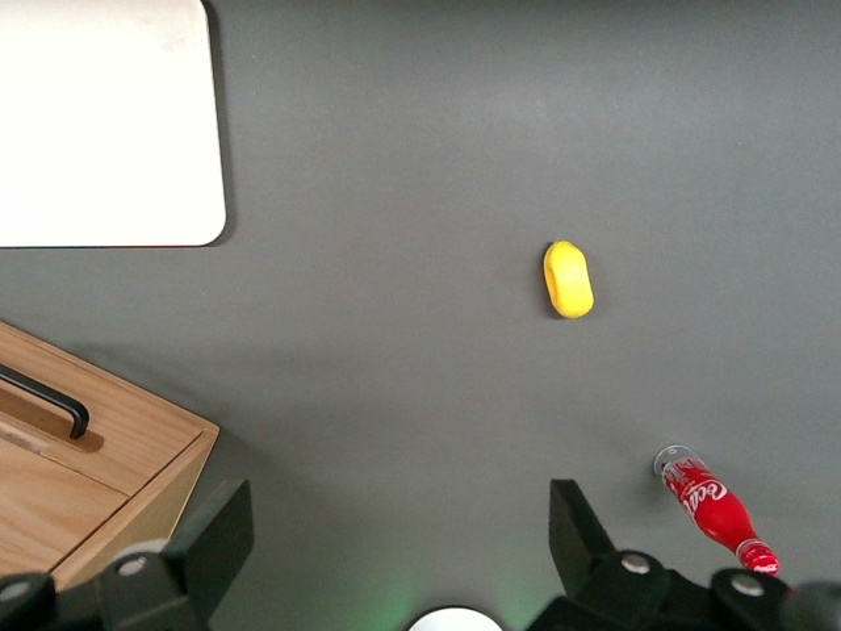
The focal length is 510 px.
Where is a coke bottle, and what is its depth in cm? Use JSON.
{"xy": [714, 506], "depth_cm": 51.5}
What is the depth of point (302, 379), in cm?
60.5
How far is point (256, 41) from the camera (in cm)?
52.7
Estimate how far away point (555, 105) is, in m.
0.54
